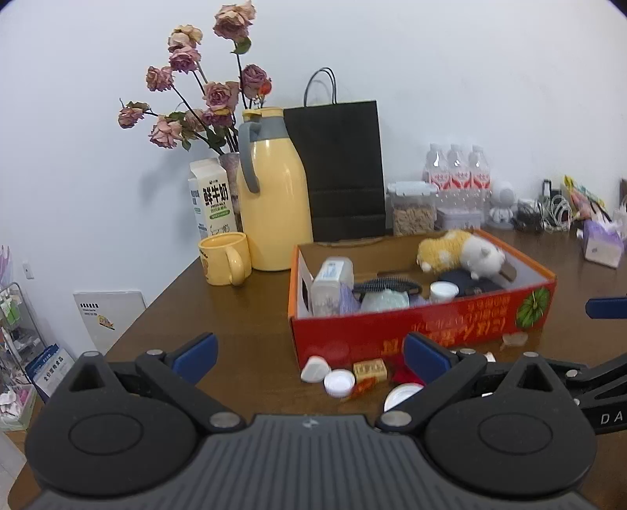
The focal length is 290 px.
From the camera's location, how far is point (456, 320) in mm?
272

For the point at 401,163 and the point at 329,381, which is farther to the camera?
the point at 401,163

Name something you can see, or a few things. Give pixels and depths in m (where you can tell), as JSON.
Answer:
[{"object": "yellow mug", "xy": [226, 256], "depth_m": 0.498}, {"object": "white cap", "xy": [339, 383], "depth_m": 0.264}, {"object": "clear bottle", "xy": [330, 284]}, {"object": "black paper bag", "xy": [341, 172], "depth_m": 0.630}, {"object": "plush toy", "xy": [459, 252], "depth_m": 0.402}, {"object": "box", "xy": [426, 329]}]

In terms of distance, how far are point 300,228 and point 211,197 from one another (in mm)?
214

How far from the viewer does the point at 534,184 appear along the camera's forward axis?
68.7 cm

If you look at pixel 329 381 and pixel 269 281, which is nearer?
pixel 329 381

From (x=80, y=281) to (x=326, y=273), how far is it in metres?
1.111

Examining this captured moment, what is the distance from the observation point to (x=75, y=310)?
0.979 meters

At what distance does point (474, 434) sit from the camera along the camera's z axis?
0.158 feet

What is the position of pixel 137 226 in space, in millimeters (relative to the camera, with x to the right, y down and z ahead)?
(-563, -114, 822)

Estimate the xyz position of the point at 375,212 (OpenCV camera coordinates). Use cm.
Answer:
(14.6, -11.2, 65.1)

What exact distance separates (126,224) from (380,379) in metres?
0.908

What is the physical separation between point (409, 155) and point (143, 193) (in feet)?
2.566

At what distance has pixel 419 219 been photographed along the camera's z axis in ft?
2.062

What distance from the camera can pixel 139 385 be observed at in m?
0.080

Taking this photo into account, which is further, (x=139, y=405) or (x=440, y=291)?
(x=440, y=291)

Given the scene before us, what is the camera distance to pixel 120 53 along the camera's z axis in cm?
60.5

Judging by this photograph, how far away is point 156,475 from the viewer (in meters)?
0.037
